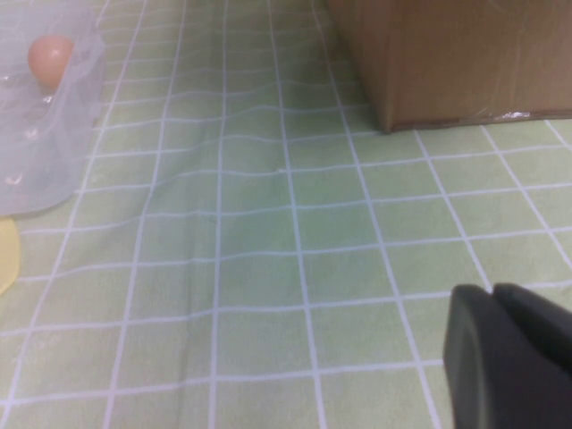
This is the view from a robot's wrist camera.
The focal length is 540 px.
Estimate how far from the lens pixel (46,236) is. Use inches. ~13.3 in.
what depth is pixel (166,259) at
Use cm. ~31.2 cm.
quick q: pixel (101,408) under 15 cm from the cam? Nope.
